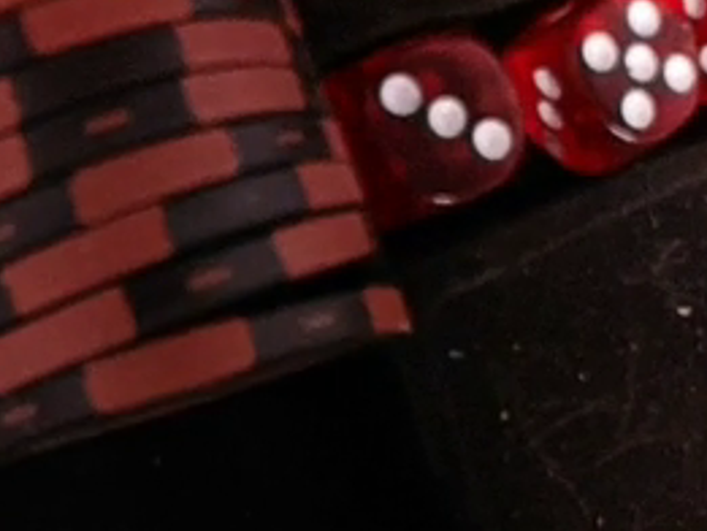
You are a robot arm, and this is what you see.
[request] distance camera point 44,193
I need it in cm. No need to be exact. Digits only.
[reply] 6
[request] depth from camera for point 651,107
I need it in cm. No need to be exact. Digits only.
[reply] 9
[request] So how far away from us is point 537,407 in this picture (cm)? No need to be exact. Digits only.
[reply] 10
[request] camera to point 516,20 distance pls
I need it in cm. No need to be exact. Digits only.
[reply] 10
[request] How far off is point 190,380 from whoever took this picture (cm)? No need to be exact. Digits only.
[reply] 6
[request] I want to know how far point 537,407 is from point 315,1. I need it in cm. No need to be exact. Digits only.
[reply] 5
